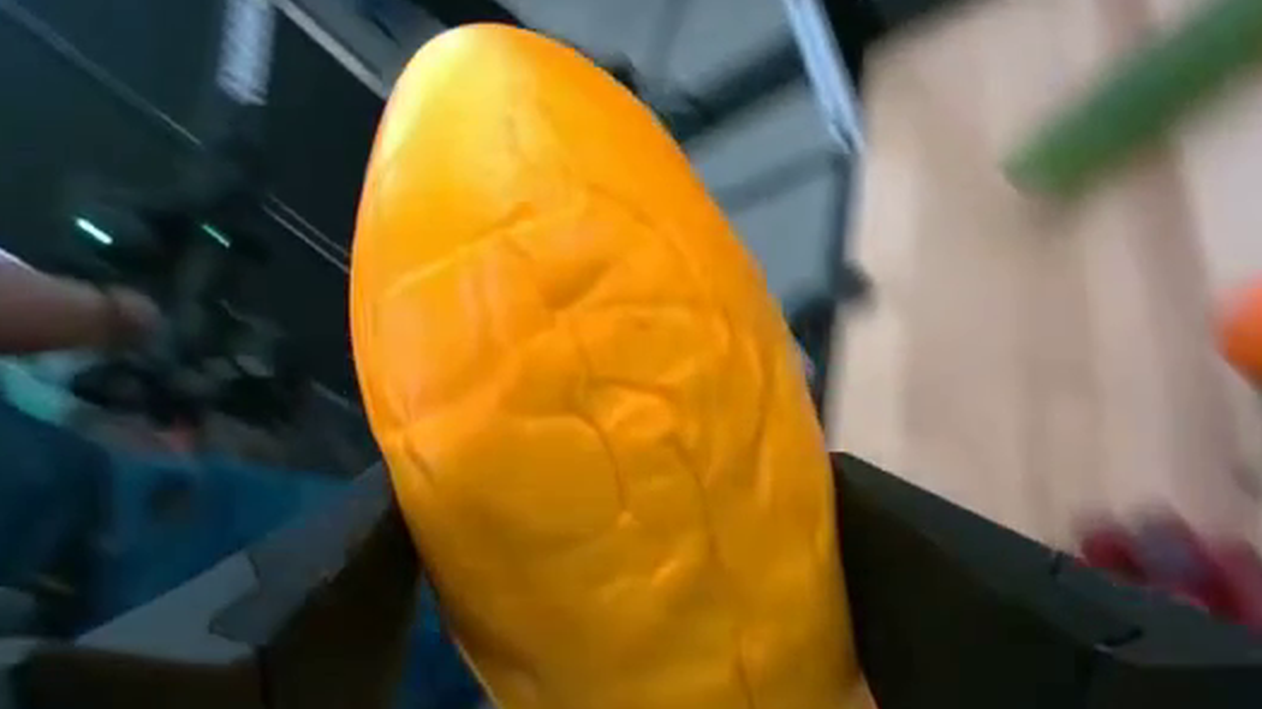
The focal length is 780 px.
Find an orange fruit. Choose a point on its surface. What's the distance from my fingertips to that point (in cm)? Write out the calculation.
Where the fingertips would meet: pixel (614, 483), depth ≈ 10.9 cm
Orange fruit: pixel (597, 397), depth ≈ 8.0 cm
Forward = object depth − fingertip depth = 8.0 − 10.9 = -2.9 cm
Right of the fingertips ≈ -0.5 cm
Down from the fingertips ≈ -1.4 cm
Straight-line distance = √(forward² + right² + down²) = √((-2.9)² + (-0.5)² + (-1.4)²) = 3.3 cm
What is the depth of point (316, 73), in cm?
223.1
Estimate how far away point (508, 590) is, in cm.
8.5
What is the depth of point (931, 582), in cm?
7.7
